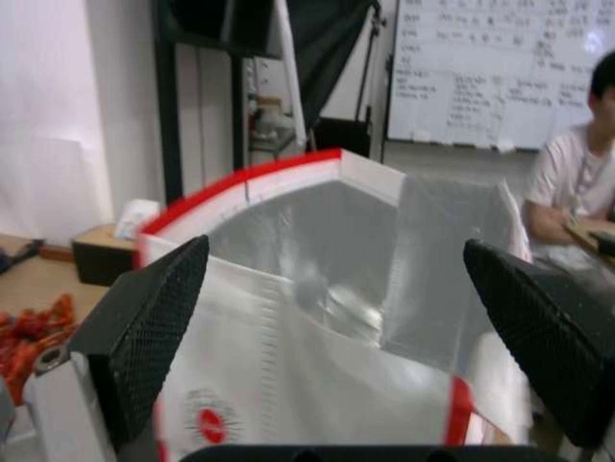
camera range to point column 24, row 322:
54 cm
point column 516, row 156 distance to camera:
243 cm
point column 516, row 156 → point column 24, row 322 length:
291 cm
